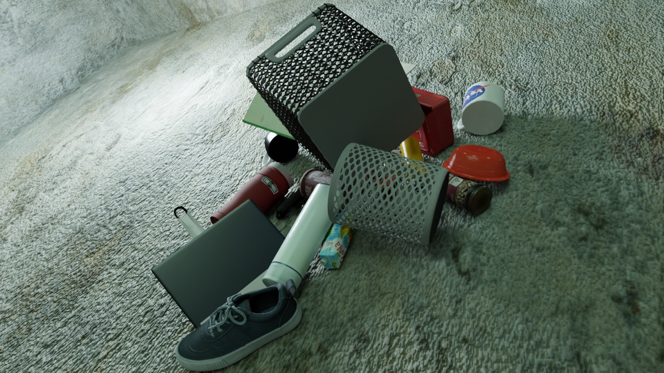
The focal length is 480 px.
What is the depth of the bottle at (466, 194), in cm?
91.6
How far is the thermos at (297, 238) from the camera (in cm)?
91.4
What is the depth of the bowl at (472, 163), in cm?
94.0
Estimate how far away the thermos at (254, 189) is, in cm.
111.2
